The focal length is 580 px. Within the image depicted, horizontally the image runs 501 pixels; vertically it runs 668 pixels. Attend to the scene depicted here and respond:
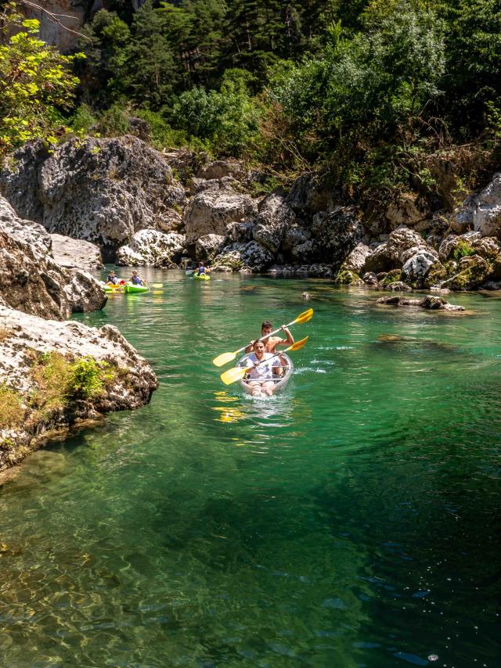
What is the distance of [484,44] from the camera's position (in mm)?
27078

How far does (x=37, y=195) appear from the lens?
44.4 m

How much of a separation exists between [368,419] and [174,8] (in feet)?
206

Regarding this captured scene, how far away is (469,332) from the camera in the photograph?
15.1 metres

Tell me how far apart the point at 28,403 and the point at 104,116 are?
153 feet

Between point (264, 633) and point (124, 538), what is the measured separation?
1750mm

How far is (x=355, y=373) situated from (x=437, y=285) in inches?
564

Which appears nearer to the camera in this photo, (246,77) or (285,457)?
(285,457)

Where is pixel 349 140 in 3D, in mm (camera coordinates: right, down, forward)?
(5618, -10991, 32781)

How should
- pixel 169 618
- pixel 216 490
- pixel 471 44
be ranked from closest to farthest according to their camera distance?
pixel 169 618, pixel 216 490, pixel 471 44

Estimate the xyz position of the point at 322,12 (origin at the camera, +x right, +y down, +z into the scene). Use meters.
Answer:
(6.39, -28.41, 50.97)

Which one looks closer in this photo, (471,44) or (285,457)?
(285,457)

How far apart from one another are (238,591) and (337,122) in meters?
32.4

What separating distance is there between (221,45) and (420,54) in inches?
1391

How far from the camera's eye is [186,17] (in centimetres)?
5688

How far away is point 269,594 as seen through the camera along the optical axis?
14.4 feet

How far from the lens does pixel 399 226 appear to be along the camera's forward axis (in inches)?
1165

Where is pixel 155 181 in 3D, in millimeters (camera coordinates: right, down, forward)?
(-7289, -11728, 44281)

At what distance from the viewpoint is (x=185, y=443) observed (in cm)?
758

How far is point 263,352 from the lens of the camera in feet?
35.4

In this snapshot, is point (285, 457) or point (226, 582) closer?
point (226, 582)

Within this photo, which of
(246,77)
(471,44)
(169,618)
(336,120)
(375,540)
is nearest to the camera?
(169,618)

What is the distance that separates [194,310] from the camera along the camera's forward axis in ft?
66.4
